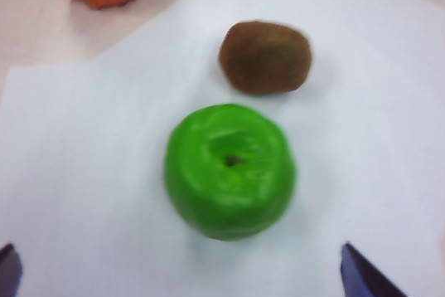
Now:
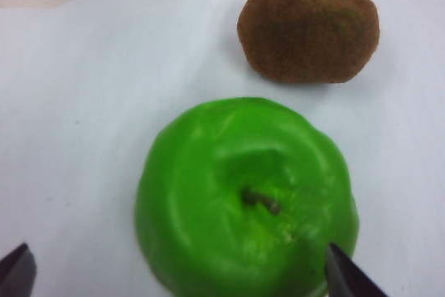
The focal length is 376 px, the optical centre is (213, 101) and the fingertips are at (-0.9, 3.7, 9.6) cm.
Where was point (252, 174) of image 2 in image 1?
[230, 147]
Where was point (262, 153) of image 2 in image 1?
[233, 134]
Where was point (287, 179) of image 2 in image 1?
[249, 147]
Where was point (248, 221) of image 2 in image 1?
[228, 171]
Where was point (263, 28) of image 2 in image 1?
[234, 60]
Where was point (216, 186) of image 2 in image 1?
[209, 154]
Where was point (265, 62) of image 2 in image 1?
[239, 82]
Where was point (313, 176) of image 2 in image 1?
[264, 143]
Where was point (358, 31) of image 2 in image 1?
[294, 56]
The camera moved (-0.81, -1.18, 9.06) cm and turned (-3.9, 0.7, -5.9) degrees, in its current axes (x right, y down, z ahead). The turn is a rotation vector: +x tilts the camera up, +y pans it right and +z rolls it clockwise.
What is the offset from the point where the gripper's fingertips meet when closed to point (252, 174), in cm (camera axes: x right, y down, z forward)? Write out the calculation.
Match in image 1: (230, 147)
Lens distortion: small
With the camera's turn undone = (230, 147) rotated by (3.9, -0.7, 5.9) degrees = (222, 122)
Shift in y = 122 - 174 = -52 px
Pixels from centre = 122 - 101 = 21 px
Depth = (focal length * move down - pixels from centre * move ahead) / shift = (376 * (-1.18) - 21 * 9.06) / (-52) = (-443.68 - 190.26) / (-52) = -633.94 / (-52) = 12.2 cm
Right of the camera = (x - centre x) * depth / focal length = (252 - 213) * 12.2 / 376 = 1.3 cm
Down from the camera = (y - centre y) * depth / focal length = (174 - 101) * 12.2 / 376 = 2.4 cm
Offset = (right, down, depth) - fingertips = (1.3, 2.4, 12.2) - (-0.9, 3.7, 9.6) = (2.2, -1.3, 2.6) cm
Between the fingers? no
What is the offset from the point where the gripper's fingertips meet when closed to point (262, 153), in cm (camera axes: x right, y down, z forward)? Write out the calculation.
Match in image 1: (233, 134)
Lens distortion: small
With the camera's turn undone = (233, 134) rotated by (3.9, -0.7, 5.9) degrees = (226, 110)
Shift in y = 110 - 153 = -43 px
Pixels from centre = 110 - 101 = 9 px
Depth = (focal length * move down - pixels from centre * move ahead) / shift = (376 * (-1.18) - 9 * 9.06) / (-43) = (-443.68 - 81.54) / (-43) = -525.22 / (-43) = 12.2 cm
Right of the camera = (x - centre x) * depth / focal length = (262 - 213) * 12.2 / 376 = 1.6 cm
Down from the camera = (y - centre y) * depth / focal length = (153 - 101) * 12.2 / 376 = 1.7 cm
Offset = (right, down, depth) - fingertips = (1.6, 1.7, 12.2) - (-0.9, 3.7, 9.6) = (2.5, -2.0, 2.6) cm
Between the fingers? no
